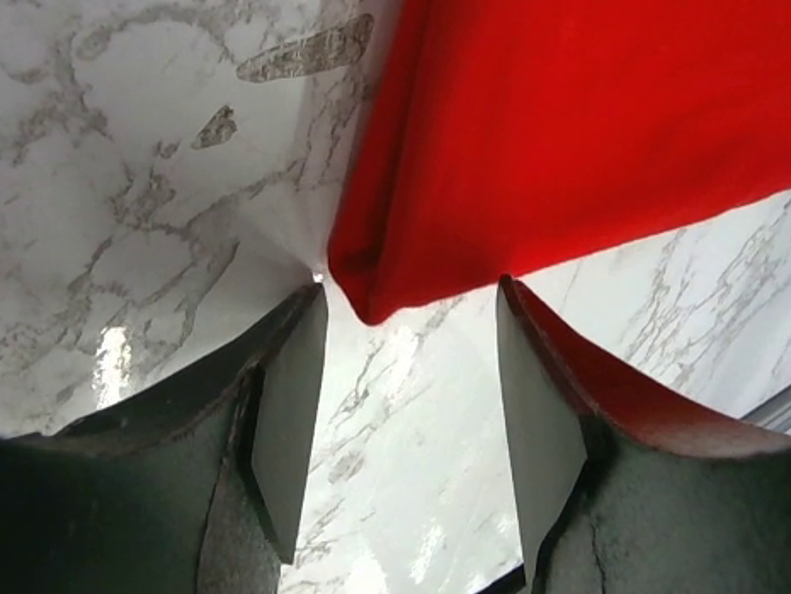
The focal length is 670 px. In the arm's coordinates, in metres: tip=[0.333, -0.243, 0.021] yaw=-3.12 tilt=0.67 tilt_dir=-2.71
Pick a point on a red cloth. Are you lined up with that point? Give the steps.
Red cloth: pixel (669, 0)
Where the gripper would land, going straight down: (400, 293)
Gap right in the picture ≈ 0.076 m
Gap up in the picture ≈ 0.052 m
Picture right, in the arm's axes = (cos(yaw), sin(yaw)) = (cos(-3.12), sin(-3.12)) = (-1.000, -0.022)
Picture up, in the arm's axes = (-sin(yaw), cos(yaw)) = (0.022, -1.000)
Move = gap right × picture right + gap up × picture up = 0.076 × (-1.000, -0.022) + 0.052 × (0.022, -1.000) = (-0.075, -0.054) m
Target = tip + move = (0.333, -0.243) + (-0.075, -0.054) = (0.258, -0.297) m
Distance to move = √((-0.075)² + (-0.054)²) = 0.092 m
Lined up (within 0.02 m)? 0.092 ≥ 0.02, so no
